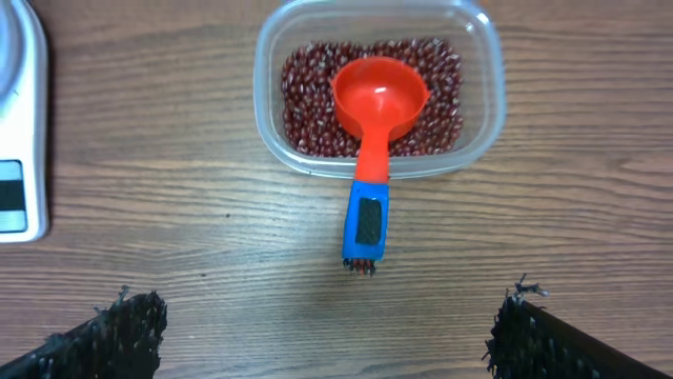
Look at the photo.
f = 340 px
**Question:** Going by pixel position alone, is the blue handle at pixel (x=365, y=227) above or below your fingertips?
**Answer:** above

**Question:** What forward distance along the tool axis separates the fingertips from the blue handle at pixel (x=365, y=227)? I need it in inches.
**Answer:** 3.5 inches

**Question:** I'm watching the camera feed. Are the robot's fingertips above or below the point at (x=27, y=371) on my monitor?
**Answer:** above

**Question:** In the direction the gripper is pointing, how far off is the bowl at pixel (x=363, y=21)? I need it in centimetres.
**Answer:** 19.1 centimetres

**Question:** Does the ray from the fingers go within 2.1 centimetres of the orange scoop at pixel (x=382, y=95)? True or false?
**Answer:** false

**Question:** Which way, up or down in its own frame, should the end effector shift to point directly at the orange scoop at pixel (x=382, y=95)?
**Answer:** up

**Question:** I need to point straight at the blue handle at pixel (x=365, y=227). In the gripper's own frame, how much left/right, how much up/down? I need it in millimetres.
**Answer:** right 17 millimetres and down 26 millimetres

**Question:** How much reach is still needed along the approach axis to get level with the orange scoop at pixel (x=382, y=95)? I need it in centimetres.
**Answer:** 19.5 centimetres

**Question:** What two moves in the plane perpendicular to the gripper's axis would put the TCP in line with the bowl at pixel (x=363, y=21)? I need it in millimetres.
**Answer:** right 19 millimetres and up 78 millimetres

